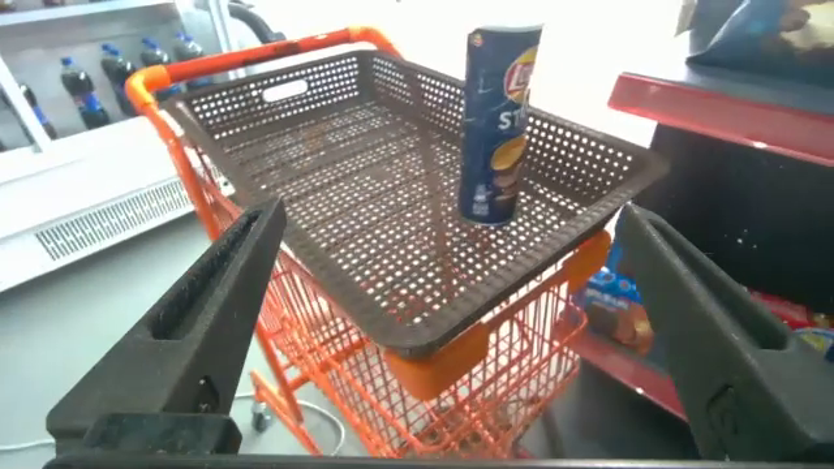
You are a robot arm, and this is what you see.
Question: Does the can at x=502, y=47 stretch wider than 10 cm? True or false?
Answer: False

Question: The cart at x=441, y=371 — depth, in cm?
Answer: 35.0 cm

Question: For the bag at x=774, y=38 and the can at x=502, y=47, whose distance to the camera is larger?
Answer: The bag

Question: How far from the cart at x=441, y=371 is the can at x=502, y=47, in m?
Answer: 0.267 m

